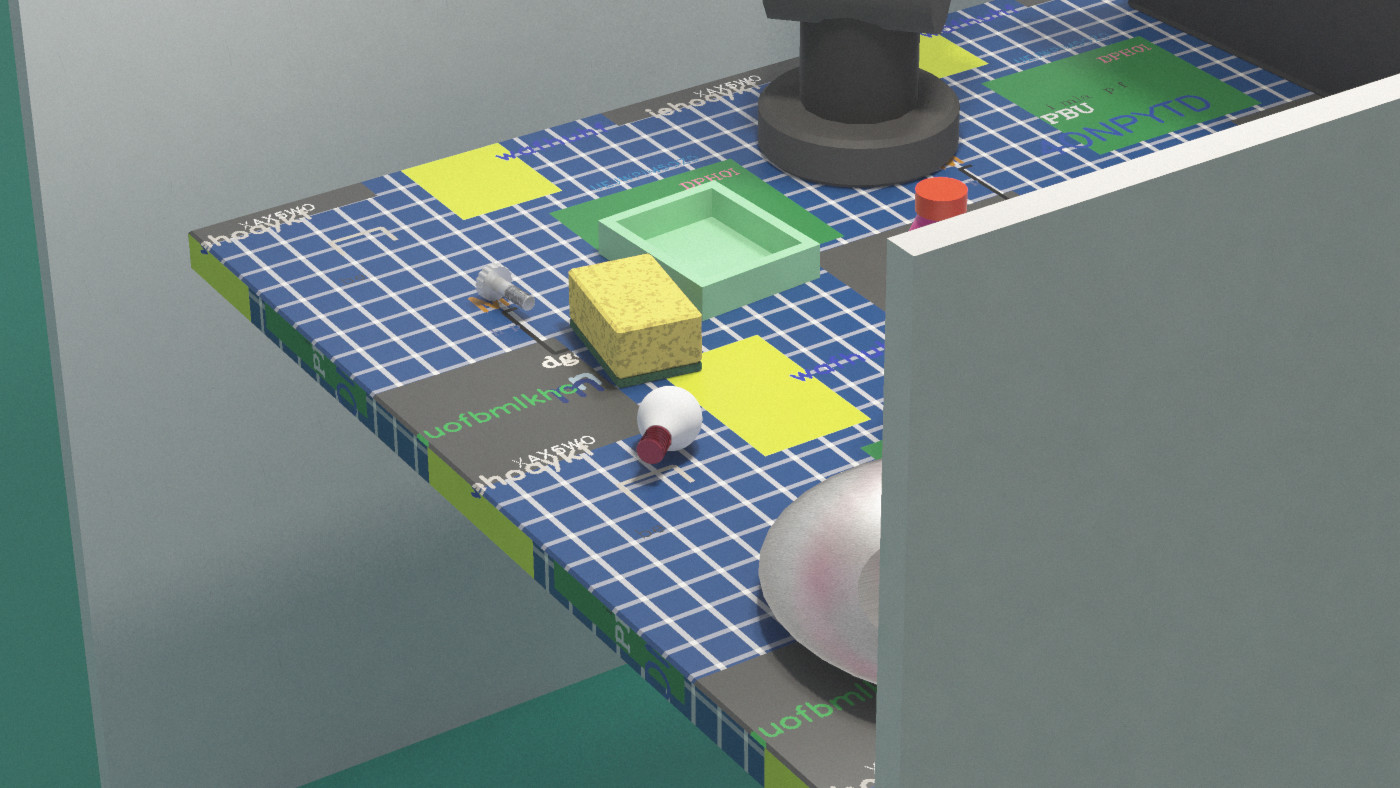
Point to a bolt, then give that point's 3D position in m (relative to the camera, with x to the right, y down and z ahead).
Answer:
(501, 286), at (-0.124, -0.067, 2.179)

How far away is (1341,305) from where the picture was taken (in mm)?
1686

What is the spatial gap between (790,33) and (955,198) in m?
0.836

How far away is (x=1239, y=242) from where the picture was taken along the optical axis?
5.334 ft

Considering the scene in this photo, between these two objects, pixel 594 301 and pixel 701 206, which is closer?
pixel 594 301

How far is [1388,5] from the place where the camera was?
2254mm

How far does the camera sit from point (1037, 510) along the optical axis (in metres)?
1.628

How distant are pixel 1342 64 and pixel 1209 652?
0.746 meters

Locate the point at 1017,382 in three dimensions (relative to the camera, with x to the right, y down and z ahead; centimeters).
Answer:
(14.5, -0.5, 158.3)

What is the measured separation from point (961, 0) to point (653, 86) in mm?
303

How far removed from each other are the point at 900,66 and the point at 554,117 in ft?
1.504

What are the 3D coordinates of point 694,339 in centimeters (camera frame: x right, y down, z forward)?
(-0.3, -3.3, 210.2)

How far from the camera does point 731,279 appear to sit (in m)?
2.170

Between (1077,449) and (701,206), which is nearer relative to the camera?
(1077,449)

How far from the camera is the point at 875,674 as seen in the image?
1.811m

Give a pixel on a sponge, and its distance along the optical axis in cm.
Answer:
(635,320), 208.8 cm

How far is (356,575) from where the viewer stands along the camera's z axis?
9.159ft

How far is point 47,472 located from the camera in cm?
327.9

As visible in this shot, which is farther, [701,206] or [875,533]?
[701,206]
